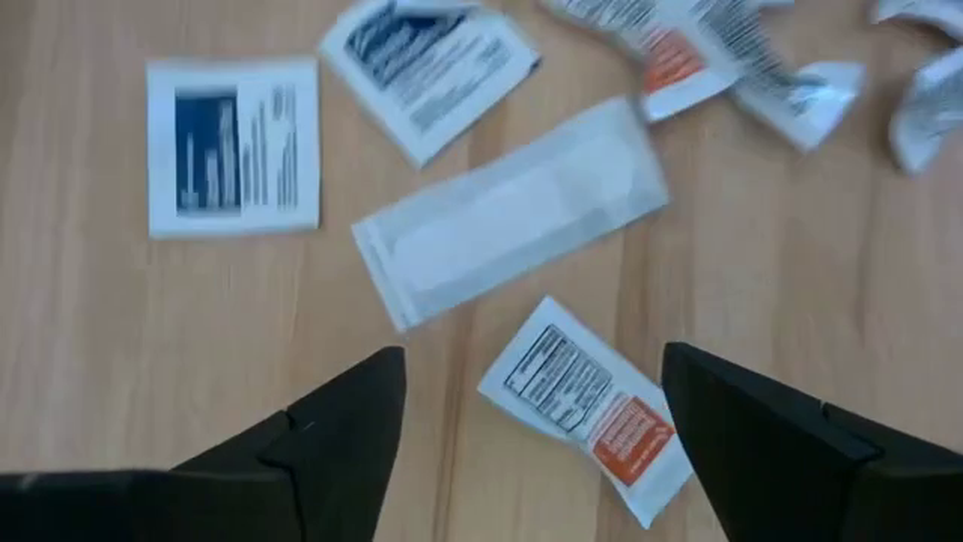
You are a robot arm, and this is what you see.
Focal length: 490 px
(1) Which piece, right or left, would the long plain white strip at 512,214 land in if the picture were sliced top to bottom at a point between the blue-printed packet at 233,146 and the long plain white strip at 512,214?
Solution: Right
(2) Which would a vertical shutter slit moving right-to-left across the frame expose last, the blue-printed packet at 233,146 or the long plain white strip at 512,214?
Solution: The blue-printed packet
